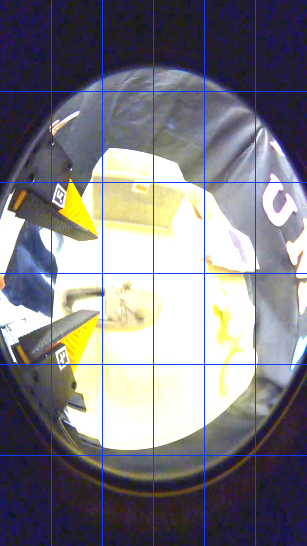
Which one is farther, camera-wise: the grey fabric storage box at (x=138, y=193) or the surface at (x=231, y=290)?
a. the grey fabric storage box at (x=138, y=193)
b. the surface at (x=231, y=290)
b
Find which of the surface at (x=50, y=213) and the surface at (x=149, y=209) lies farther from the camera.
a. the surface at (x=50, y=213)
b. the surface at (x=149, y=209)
b
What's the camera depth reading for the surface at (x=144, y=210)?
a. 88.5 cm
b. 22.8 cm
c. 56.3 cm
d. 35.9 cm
d
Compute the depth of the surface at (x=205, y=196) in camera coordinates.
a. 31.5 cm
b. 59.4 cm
b
